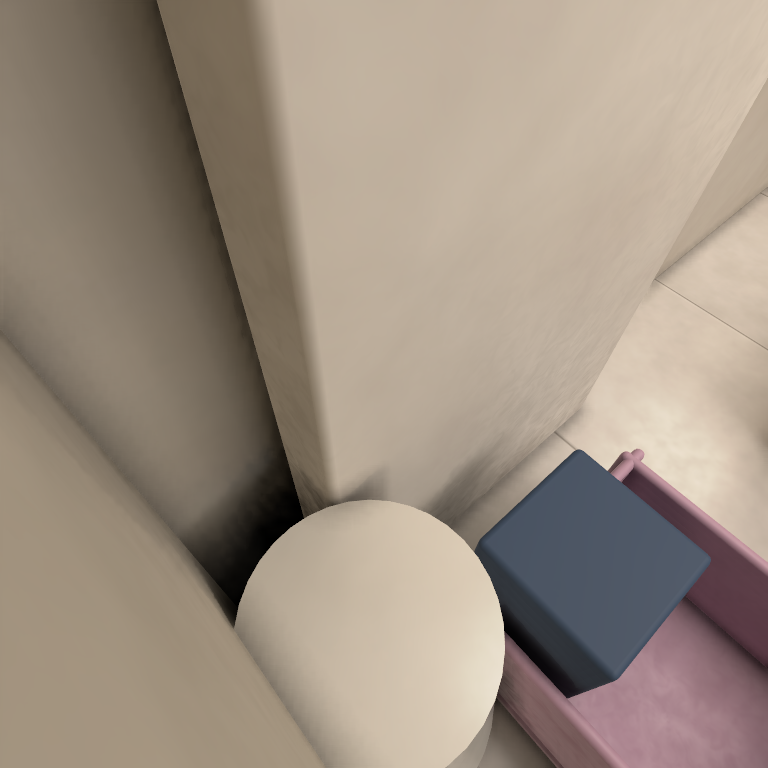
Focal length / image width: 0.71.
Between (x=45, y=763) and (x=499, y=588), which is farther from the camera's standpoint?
(x=499, y=588)

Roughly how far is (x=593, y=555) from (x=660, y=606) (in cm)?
9.3

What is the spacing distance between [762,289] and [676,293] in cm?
24.5

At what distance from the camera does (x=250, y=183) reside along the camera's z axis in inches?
11.87

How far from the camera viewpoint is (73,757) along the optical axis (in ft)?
0.251

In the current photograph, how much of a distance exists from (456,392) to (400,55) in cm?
41.3

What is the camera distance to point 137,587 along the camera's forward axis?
20.7 centimetres

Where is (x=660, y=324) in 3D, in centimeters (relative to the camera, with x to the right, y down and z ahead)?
(72.4, -15.6, 145.0)

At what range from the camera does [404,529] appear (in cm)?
58.5

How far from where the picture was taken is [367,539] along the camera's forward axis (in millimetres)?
575

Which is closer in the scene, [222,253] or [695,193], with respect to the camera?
[222,253]

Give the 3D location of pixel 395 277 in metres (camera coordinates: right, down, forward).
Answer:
(0.008, -0.076, 0.396)

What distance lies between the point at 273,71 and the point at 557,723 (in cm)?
83.7

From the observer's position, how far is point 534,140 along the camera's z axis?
0.405m

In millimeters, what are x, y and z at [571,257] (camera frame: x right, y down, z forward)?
(207, -140, 612)

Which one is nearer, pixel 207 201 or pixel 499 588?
pixel 207 201

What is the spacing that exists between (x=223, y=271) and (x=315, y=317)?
0.458ft

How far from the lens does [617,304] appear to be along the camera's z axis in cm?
89.1

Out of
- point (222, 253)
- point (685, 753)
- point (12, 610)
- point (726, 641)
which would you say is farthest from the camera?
point (726, 641)

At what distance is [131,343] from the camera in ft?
1.450

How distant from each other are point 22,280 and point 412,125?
0.855 feet

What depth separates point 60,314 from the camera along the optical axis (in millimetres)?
384

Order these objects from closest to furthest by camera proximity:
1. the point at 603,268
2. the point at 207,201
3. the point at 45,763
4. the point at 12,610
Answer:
the point at 45,763
the point at 12,610
the point at 207,201
the point at 603,268
